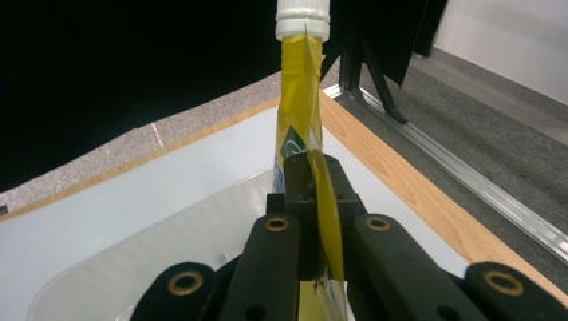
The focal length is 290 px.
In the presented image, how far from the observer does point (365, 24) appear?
1.316 metres

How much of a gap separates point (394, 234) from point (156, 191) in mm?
384

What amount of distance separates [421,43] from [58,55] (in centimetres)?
173.0

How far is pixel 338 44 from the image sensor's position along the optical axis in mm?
1422

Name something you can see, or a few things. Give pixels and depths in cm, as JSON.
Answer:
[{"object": "bin", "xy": [166, 246], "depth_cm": 26.7}, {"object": "pouch", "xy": [302, 114], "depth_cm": 12.1}]

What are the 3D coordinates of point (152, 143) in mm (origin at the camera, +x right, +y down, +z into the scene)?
(-632, -78, 1399)

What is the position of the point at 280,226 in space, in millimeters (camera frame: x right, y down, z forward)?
(-1, 17, 73)

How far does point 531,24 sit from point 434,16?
438 mm

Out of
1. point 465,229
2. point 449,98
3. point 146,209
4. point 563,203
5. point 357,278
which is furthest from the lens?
point 449,98

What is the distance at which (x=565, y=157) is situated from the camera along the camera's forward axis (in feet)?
3.802

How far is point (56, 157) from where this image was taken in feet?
3.775

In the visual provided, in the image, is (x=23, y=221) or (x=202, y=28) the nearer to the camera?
(x=23, y=221)

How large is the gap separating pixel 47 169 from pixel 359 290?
145.7 cm

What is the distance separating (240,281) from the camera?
5.3 centimetres

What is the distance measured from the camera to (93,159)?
1359 mm

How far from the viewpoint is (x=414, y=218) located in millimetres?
331

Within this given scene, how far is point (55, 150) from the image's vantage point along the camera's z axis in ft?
3.702

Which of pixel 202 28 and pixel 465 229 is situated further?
pixel 202 28
